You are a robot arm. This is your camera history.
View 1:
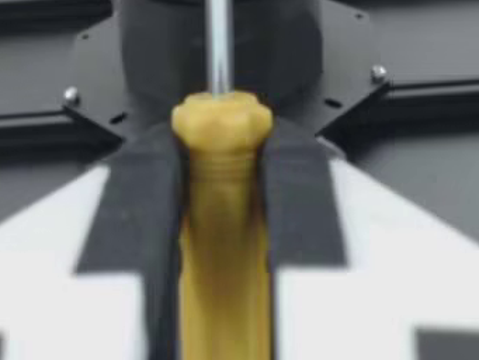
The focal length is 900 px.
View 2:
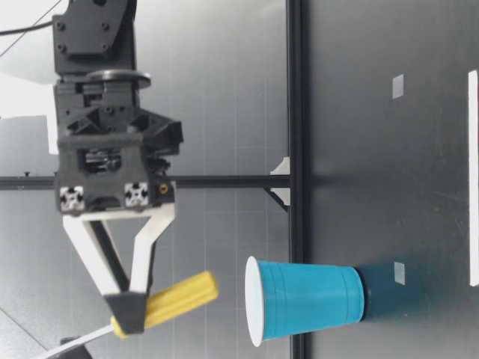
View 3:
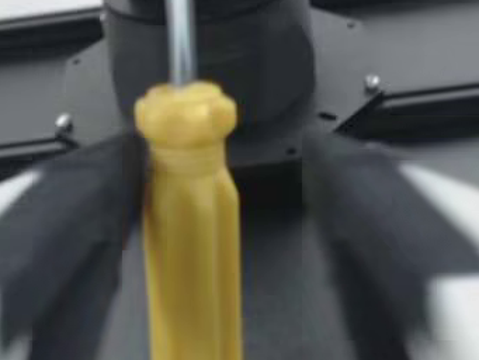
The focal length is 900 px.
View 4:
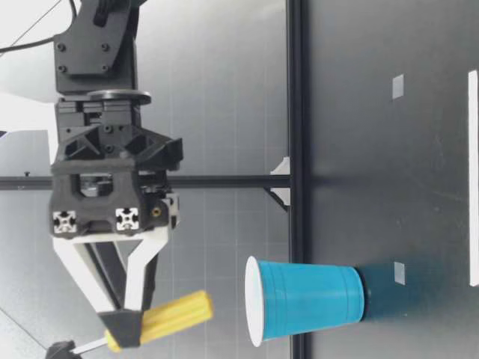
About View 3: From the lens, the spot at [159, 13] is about 20 in away.
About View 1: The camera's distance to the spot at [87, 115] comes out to 21 in.
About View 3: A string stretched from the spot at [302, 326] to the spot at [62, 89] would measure 10 in.
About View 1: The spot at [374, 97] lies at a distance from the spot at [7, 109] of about 9 in.
